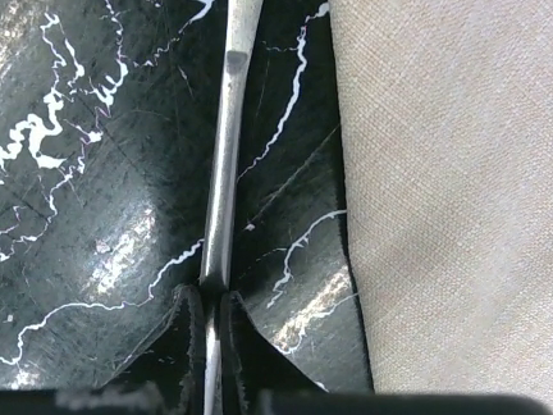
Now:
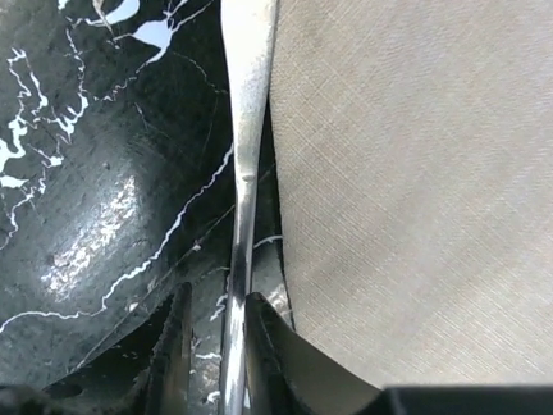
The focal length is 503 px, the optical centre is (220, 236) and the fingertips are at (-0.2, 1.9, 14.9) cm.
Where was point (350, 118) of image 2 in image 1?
[423, 69]
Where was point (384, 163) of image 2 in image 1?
[461, 119]
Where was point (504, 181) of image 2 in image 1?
out of view
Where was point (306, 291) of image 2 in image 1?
[376, 269]
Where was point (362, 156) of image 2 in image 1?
[437, 112]
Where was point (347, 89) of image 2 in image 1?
[419, 34]
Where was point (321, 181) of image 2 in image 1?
[394, 146]
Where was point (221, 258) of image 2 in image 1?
[278, 237]
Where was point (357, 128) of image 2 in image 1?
[431, 80]
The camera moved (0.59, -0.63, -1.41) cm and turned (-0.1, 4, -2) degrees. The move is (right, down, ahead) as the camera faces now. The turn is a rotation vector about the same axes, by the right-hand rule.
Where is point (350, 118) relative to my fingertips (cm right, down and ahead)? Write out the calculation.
Same point in image 1: (423, 69)
Lens distortion: small
Without the rotation = (423, 69) rotated by (0.1, -4, 2) degrees = (389, 79)
Shift in x = 389 - 350 = 39 px
Pixels from centre = 389 - 220 = 169 px
Depth = (focal length × move right - pixels from centre × move ahead) / shift = (503 × 0.59 - 169 × (-1.41)) / 39 = (296.77 - (-238.29)) / 39 = 535.06 / 39 = 13.7 cm
Right of the camera = (x - centre x) × depth / focal length = (350 - 220) × 13.7 / 503 = 3.5 cm
Down from the camera = (y - centre y) × depth / focal length = (118 - 236) × 13.7 / 503 = -3.2 cm
From the fingertips = (right, down, depth) - fingertips = (3.5, -3.2, 13.7) - (-0.2, 1.9, 14.9) = (3.7, -5.1, -1.2) cm
Between the fingers? no
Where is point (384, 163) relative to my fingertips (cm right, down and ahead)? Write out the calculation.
Same point in image 1: (461, 119)
Lens distortion: small
Without the rotation = (461, 119) rotated by (0.1, -4, 2) degrees = (423, 129)
Shift in x = 423 - 384 = 39 px
Pixels from centre = 423 - 220 = 203 px
Depth = (focal length × move right - pixels from centre × move ahead) / shift = (503 × 0.59 - 203 × (-1.41)) / 39 = (296.77 - (-286.23)) / 39 = 583 / 39 = 14.9 cm
Right of the camera = (x - centre x) × depth / focal length = (384 - 220) × 14.9 / 503 = 4.9 cm
Down from the camera = (y - centre y) × depth / focal length = (163 - 236) × 14.9 / 503 = -2.2 cm
From the fingertips = (right, down, depth) - fingertips = (4.9, -2.2, 14.9) - (-0.2, 1.9, 14.9) = (5.1, -4.1, 0.0) cm
Between the fingers? no
